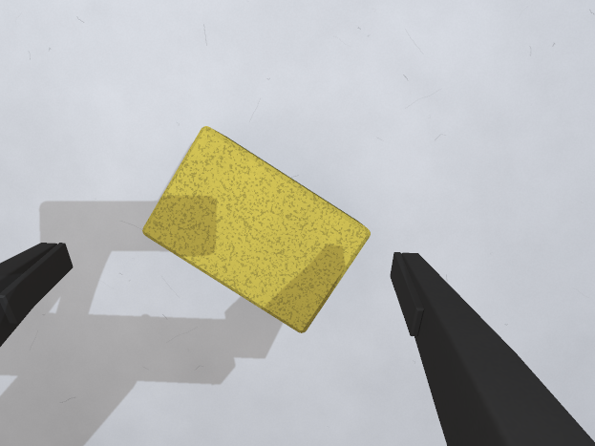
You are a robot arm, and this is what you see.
> How much distance separates the camera from the sponge at pixel [255, 229]?
Roughly 16.1 cm
> Tell me if the spot at pixel [83, 96] is nearer to the camera than 30 cm. Answer yes or no.
Yes
> how far is it the sponge at pixel [255, 229] to the spot at pixel [186, 12]
Roughly 12.0 cm
> Report the depth value at the spot at pixel [331, 23].
Roughly 18.4 cm
> What's the depth of the spot at pixel [159, 192] in this frame?
Roughly 19.6 cm
> How far is it from the spot at pixel [331, 23] over to the spot at pixel [419, 386]?
Roughly 20.0 cm
> What's the spatial distance between the spot at pixel [159, 192] and the spot at pixel [83, 96]?
Roughly 6.4 cm
